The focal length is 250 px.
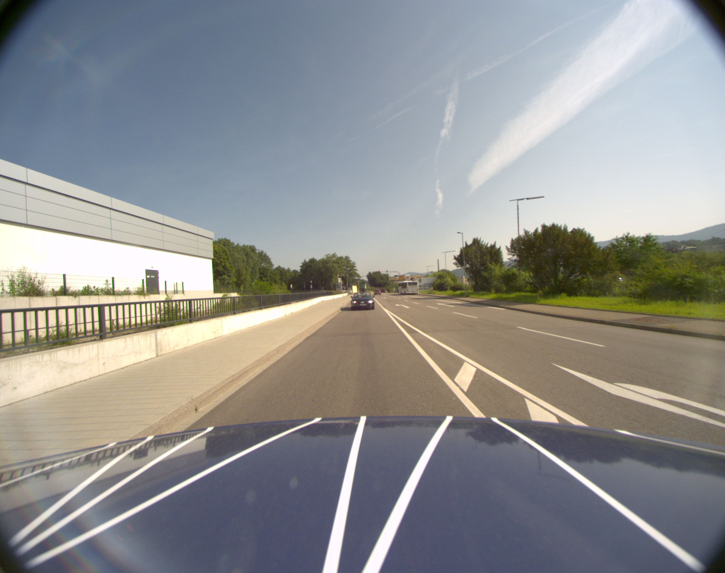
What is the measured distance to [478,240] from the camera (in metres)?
35.6

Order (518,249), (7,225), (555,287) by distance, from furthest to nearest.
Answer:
1. (518,249)
2. (555,287)
3. (7,225)

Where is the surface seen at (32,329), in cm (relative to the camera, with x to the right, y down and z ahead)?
(-1459, 177, 1121)

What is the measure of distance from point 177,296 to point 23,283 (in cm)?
872

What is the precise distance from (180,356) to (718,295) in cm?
2026

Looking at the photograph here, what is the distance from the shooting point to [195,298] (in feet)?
83.7

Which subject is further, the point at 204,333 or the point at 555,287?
the point at 555,287

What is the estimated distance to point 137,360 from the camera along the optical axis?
18.1 ft

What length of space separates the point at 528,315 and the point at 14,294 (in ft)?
87.6

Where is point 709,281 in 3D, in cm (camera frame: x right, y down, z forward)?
(1499, -34, 1104)

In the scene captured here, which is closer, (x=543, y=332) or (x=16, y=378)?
(x=16, y=378)

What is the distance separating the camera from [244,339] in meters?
8.58

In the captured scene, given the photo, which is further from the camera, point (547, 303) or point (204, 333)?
point (547, 303)

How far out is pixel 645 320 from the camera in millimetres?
9516

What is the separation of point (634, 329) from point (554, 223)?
14.0 m

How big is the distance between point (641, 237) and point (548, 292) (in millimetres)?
28293

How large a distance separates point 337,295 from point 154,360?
134ft

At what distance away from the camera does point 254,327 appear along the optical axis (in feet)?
36.6

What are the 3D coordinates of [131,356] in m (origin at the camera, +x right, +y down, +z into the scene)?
(-4.93, 1.41, 5.39)

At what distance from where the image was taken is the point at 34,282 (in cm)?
1132

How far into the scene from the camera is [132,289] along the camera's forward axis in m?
19.0

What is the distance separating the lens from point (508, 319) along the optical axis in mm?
12315

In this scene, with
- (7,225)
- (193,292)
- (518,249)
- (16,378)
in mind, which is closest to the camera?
(16,378)
